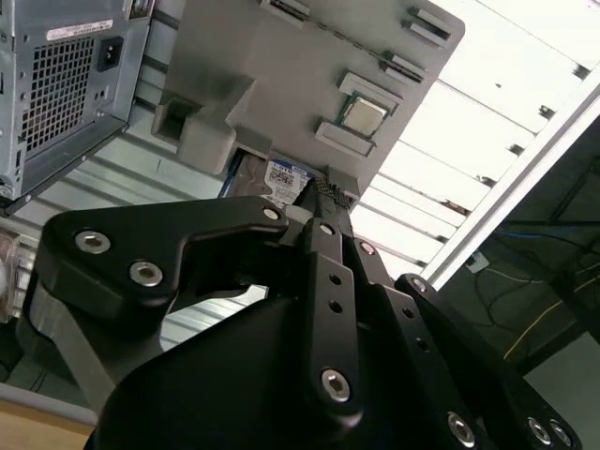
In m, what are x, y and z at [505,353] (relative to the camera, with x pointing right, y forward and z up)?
(0.969, 1.720, -0.617)

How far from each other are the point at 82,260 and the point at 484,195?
40.0 centimetres

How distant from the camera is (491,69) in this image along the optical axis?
1.068ft

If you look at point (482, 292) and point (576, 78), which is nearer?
point (576, 78)

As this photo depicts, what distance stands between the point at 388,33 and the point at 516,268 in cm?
142.4

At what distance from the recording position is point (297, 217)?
0.451 ft

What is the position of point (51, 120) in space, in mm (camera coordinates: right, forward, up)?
(-169, 250, 69)

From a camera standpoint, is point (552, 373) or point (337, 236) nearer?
point (337, 236)

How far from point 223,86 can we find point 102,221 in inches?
11.13

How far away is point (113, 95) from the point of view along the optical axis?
0.333m

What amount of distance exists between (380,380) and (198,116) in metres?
0.183

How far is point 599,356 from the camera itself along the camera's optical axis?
1.509 m

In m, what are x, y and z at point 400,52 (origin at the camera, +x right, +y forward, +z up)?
(0.086, 0.311, 0.143)

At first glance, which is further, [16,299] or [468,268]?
[468,268]

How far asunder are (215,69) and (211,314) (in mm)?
315

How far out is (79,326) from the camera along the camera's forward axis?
69 mm

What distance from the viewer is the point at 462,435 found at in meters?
0.066

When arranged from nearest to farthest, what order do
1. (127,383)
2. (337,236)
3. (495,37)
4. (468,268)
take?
(127,383), (337,236), (495,37), (468,268)

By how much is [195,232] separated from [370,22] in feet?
0.916

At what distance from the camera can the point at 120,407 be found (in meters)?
0.054

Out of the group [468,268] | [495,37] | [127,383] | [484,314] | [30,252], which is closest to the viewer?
[127,383]

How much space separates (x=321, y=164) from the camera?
36.9cm

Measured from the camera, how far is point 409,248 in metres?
0.431
